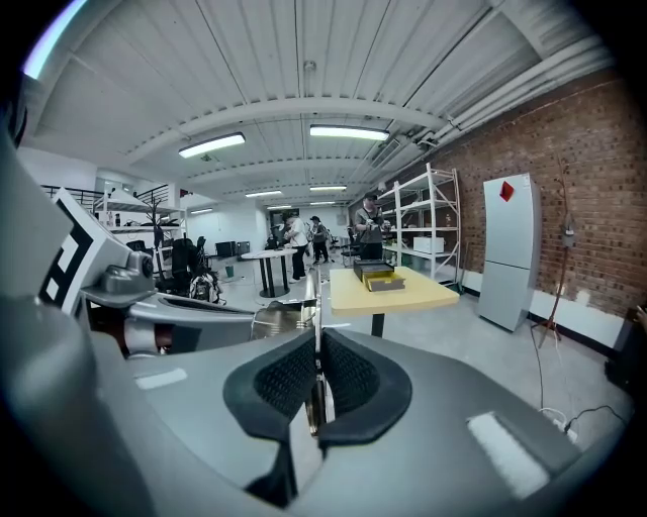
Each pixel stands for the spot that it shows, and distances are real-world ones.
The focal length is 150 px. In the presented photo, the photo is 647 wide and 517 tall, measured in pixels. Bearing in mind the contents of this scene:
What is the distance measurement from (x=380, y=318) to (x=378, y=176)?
37.218 feet

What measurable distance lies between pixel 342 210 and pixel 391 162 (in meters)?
6.193

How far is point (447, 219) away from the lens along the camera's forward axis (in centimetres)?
470.4

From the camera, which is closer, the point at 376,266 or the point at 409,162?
the point at 376,266

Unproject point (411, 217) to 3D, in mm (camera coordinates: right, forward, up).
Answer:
(4574, 7111, 1900)

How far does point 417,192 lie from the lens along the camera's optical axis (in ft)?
21.364

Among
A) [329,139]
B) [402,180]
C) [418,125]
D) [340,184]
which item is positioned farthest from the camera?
[340,184]

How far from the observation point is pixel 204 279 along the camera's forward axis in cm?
421.2

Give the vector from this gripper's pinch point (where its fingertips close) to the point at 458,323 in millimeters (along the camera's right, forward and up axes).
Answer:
(3413, 2800, -1687)

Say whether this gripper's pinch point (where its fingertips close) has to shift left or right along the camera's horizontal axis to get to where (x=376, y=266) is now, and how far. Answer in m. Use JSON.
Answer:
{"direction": "right", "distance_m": 0.781}

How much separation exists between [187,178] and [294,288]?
32.740 ft

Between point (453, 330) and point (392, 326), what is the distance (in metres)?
1.489

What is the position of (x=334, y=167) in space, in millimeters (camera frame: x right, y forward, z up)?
(670, 8368, 5205)

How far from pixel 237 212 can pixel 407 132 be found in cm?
1257.3

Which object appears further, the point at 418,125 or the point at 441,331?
the point at 418,125

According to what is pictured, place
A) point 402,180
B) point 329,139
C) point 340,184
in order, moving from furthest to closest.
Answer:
1. point 340,184
2. point 402,180
3. point 329,139

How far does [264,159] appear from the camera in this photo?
7.321 meters

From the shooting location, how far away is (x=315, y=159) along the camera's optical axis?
25.866 ft

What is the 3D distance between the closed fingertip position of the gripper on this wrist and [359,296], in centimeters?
150.0

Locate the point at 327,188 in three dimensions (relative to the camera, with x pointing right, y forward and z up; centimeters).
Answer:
(31.4, 1090.2, 495.5)

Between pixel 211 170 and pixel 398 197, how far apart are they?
10.410 meters

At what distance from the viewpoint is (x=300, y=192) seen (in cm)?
1169.3

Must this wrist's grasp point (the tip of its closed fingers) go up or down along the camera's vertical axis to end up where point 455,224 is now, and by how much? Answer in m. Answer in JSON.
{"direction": "up", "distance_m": 1.175}

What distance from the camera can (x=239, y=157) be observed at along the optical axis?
6580 millimetres

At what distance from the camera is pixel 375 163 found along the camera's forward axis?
735.9 cm

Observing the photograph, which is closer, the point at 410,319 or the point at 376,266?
the point at 376,266

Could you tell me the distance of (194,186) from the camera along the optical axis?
849.5 centimetres
